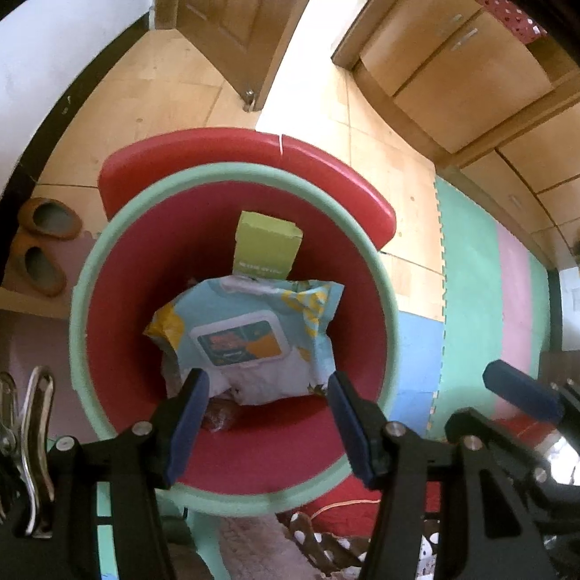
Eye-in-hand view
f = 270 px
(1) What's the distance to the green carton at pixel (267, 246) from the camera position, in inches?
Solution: approximately 8.9 in
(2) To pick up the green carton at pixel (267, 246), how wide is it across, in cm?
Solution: approximately 5.3 cm
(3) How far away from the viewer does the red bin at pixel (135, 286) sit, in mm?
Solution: approximately 224 mm
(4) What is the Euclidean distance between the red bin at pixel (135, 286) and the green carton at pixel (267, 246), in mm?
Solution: approximately 122 mm
